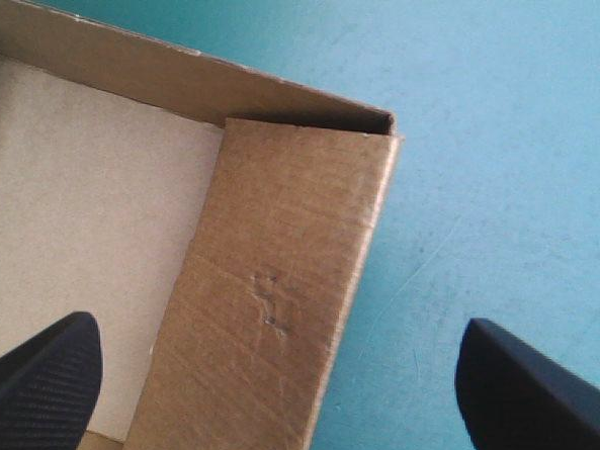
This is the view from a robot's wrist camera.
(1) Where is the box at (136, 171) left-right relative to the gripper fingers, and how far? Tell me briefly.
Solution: About 7.8 centimeters left.
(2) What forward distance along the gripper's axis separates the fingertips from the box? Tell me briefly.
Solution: 16.4 centimeters forward.
